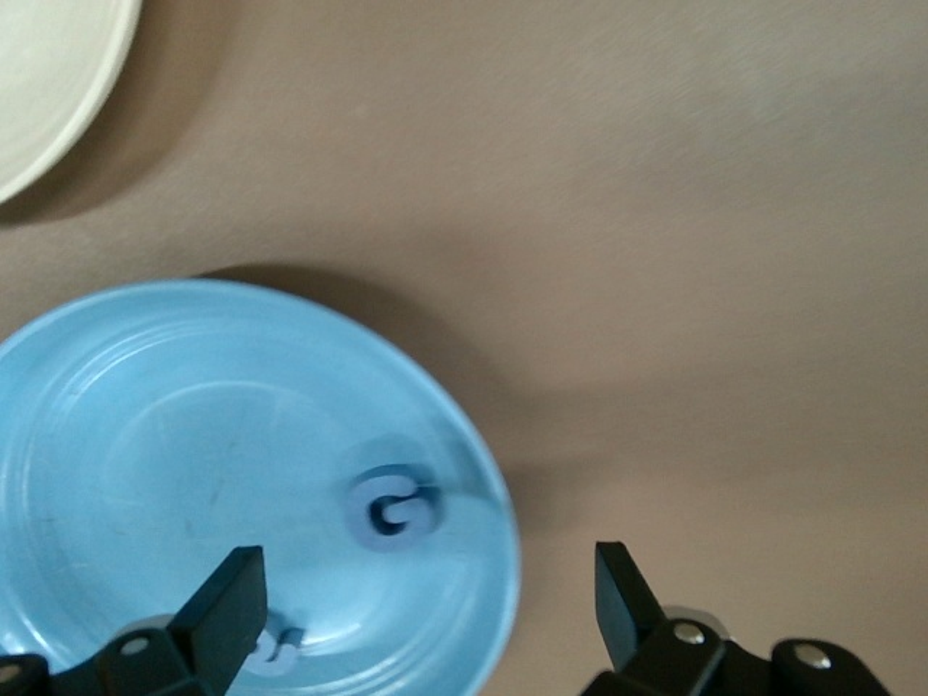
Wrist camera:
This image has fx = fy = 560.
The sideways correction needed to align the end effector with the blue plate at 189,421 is 8.7 cm to the left.
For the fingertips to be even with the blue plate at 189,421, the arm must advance 3.8 cm.
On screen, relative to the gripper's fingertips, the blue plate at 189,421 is higher.
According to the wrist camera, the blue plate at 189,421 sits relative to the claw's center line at 3.1 cm up.
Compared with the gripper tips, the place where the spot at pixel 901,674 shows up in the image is lower.
